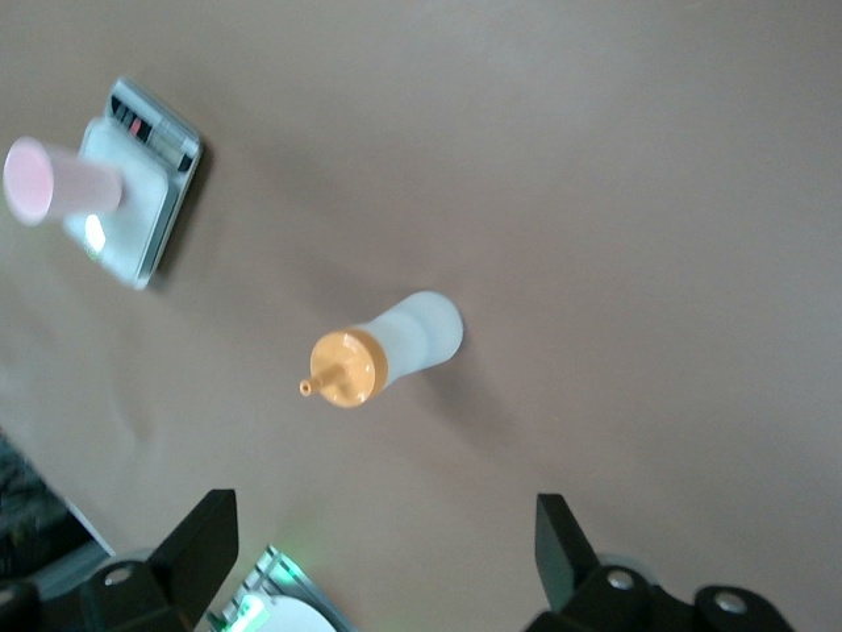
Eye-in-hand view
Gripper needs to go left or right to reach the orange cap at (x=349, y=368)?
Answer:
left
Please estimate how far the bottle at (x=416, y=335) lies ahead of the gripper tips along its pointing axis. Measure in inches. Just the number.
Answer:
9.7
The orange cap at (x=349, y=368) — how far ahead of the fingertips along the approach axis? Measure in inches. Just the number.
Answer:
7.2
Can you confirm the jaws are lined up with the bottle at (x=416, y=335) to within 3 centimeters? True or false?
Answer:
True
